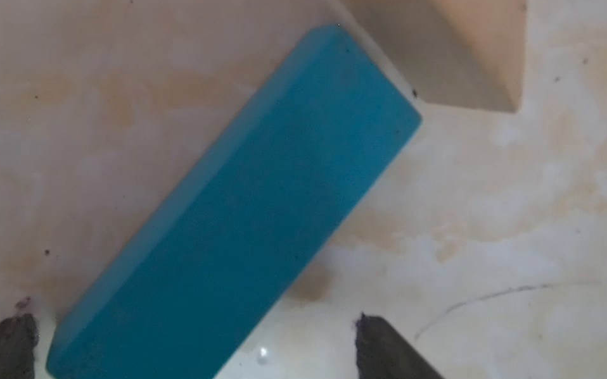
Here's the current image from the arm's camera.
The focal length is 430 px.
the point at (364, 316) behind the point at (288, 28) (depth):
26mm.
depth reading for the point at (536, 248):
140mm.
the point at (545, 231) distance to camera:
140mm.
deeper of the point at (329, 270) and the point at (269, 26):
The point at (329, 270).
